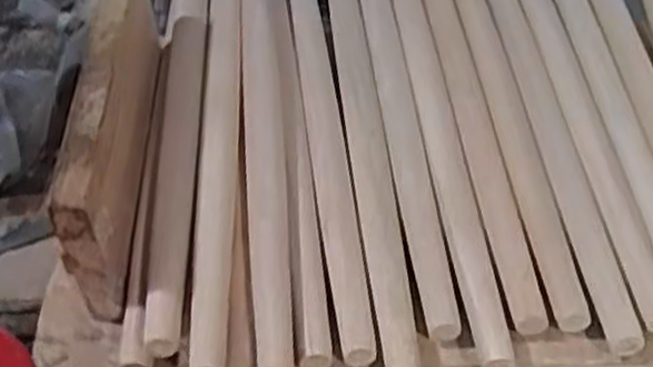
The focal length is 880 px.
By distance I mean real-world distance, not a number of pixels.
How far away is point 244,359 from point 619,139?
0.29 meters

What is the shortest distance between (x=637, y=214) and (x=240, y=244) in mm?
254

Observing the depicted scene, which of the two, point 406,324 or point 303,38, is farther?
point 303,38

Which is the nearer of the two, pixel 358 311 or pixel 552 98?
pixel 358 311

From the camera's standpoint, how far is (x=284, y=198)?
0.54 m

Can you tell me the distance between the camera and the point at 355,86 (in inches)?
25.11

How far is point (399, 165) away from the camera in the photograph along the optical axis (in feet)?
2.00

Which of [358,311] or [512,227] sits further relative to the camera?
[512,227]

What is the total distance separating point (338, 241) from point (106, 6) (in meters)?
0.21

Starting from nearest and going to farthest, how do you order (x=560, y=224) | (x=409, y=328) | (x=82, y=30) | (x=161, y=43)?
(x=409, y=328)
(x=560, y=224)
(x=161, y=43)
(x=82, y=30)

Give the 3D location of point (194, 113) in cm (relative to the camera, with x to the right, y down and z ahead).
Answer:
(-8.8, -4.6, 58.7)

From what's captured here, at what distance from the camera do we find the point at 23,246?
0.87 metres

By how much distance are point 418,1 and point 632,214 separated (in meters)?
0.23

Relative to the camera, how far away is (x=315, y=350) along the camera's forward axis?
1.580 ft

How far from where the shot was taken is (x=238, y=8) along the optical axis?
2.109 ft

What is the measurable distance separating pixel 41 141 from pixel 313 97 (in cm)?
47.8

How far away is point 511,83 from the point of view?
0.61m

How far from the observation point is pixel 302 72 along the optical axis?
629 mm

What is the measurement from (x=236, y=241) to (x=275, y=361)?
0.09 m

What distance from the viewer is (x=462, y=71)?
0.62 metres

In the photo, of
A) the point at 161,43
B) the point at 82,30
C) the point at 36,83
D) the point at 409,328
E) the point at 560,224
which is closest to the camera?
the point at 409,328

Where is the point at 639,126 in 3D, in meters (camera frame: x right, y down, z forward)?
(0.204, -0.037, 0.573)

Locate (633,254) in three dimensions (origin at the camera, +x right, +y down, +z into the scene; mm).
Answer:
(186, 43, 534)
